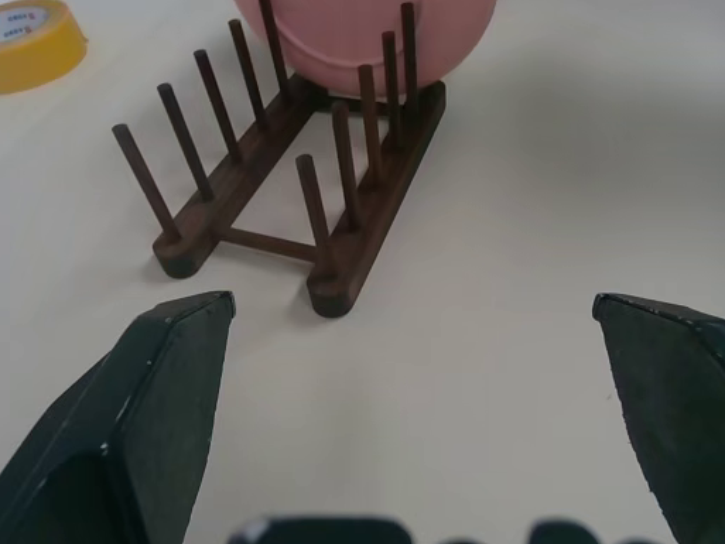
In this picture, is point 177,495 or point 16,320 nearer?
point 177,495

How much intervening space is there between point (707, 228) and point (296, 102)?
10.09 inches

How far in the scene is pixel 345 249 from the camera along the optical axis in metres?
0.275

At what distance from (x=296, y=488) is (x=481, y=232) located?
0.522ft

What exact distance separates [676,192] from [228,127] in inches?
9.91

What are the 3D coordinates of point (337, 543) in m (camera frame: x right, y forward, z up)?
(-0.002, 0.050, -0.024)

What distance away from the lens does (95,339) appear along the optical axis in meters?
0.276

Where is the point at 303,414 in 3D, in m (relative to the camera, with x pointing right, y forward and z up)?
(-0.025, 0.238, -0.060)

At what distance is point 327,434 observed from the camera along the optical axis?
0.759 ft

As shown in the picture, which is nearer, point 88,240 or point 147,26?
point 88,240

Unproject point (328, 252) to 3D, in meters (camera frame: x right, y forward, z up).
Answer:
(-0.015, 0.255, 0.009)

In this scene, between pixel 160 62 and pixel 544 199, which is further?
pixel 160 62

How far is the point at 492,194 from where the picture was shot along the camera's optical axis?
31.6cm

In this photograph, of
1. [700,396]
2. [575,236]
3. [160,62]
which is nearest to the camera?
[700,396]

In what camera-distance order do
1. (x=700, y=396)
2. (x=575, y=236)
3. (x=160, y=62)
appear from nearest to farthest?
(x=700, y=396)
(x=575, y=236)
(x=160, y=62)

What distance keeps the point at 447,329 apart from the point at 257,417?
0.093m

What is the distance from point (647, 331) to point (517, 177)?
25.1 cm

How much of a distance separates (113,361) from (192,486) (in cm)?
2.3

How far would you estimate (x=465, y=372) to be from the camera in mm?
244

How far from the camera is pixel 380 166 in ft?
0.976

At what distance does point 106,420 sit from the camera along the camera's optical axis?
6.3 cm

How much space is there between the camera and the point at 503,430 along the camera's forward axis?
225 millimetres

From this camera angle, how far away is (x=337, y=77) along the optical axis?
34.5 centimetres
